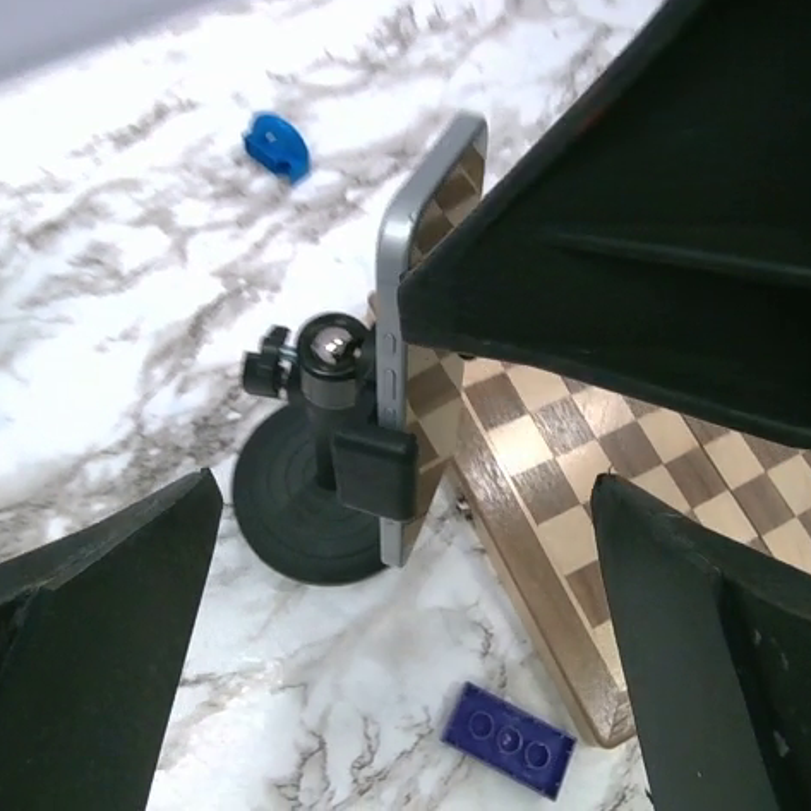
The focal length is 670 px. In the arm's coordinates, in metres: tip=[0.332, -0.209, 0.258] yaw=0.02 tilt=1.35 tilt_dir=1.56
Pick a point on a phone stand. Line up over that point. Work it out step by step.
Phone stand: pixel (311, 492)
Going straight down, the gripper lands at: (367, 642)
Gap right in the image ≈ -0.034 m
Gap up in the image ≈ 0.076 m
Image right, in the arm's axes = (cos(yaw), sin(yaw)) = (cos(0.02), sin(0.02)) = (1.000, 0.020)
Image up, in the arm's axes = (-sin(yaw), cos(yaw)) = (-0.020, 1.000)
Move = gap right × image right + gap up × image up = -0.034 × (1.000, 0.020) + 0.076 × (-0.020, 1.000) = (-0.036, 0.075) m
New position = tip + move = (0.332, -0.209) + (-0.036, 0.075) = (0.296, -0.134) m
Length of the move = √((-0.036)² + 0.075²) = 0.083 m
Lined up already (within 0.02 m)? 0.083 ≥ 0.02, so no
